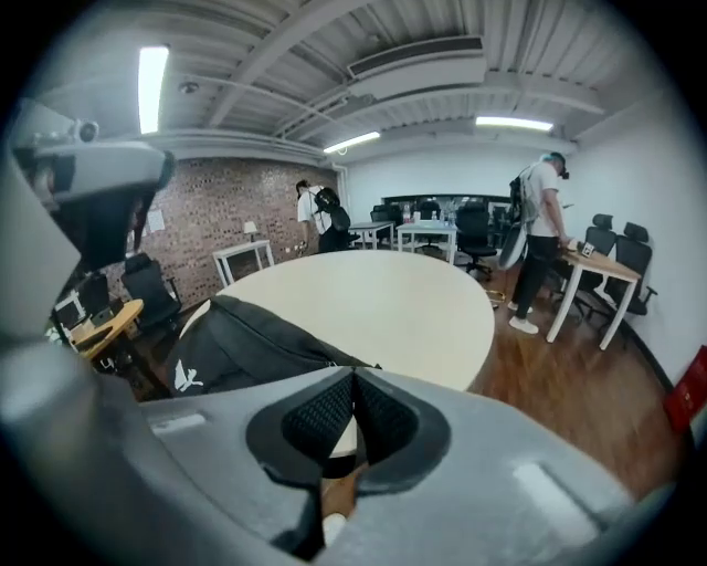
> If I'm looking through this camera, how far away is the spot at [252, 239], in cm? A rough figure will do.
264 centimetres
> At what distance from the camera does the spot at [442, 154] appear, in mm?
3020 millimetres
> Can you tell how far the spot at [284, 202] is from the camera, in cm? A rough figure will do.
325 centimetres
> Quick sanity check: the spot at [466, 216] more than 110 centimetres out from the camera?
Yes
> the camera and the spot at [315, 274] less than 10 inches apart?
No
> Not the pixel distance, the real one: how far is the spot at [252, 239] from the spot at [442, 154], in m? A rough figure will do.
4.44 metres
